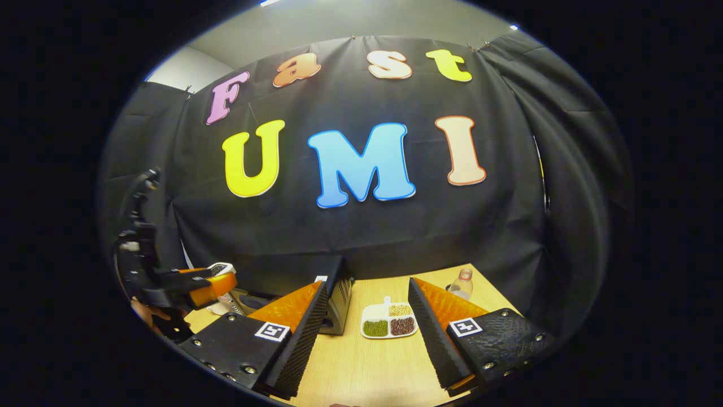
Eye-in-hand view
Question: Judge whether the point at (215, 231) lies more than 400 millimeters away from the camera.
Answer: yep

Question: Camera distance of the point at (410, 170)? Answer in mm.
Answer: approximately 608 millimeters

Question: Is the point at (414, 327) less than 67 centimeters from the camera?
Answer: yep

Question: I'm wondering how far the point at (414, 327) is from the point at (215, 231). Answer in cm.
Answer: approximately 87.8 centimeters

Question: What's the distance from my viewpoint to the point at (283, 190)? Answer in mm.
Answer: approximately 630 millimeters

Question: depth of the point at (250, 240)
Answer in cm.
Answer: approximately 65.4 centimeters

